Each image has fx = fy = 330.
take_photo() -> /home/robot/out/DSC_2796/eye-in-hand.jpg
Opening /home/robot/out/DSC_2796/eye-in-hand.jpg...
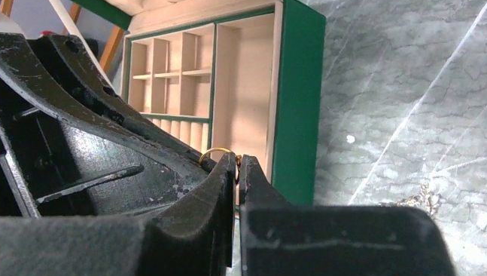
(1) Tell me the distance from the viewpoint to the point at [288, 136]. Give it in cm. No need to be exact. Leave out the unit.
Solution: 25
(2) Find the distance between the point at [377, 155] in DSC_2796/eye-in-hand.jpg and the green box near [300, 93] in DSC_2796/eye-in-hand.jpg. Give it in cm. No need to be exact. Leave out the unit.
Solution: 8
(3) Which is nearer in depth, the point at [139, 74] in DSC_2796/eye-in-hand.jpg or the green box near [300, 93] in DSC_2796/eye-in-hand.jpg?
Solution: green box near [300, 93] in DSC_2796/eye-in-hand.jpg
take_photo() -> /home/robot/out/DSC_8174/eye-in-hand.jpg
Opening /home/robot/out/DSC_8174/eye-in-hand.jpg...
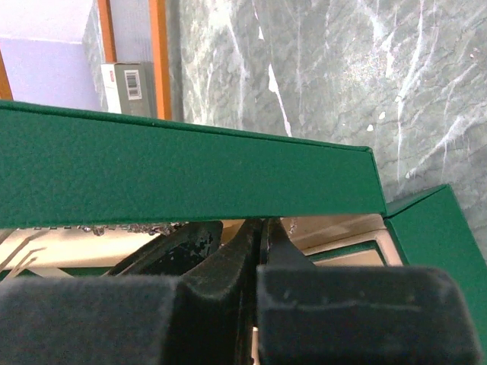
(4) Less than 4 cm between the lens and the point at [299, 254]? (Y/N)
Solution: N
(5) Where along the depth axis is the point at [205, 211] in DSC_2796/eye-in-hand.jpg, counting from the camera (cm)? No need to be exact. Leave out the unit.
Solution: 8
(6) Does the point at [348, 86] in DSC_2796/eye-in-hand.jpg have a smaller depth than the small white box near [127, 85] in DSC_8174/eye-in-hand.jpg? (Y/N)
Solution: Y
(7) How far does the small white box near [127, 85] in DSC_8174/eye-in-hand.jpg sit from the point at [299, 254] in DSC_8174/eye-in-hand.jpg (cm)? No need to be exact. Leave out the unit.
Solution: 35
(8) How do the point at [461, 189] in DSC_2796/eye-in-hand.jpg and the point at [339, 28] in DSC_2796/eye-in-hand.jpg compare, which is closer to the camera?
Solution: point at [461, 189] in DSC_2796/eye-in-hand.jpg
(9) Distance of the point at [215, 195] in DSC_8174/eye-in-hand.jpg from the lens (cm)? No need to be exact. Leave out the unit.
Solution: 10
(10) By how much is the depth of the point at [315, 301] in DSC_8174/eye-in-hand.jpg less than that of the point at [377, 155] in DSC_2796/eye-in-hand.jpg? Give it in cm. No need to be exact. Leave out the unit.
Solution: 21
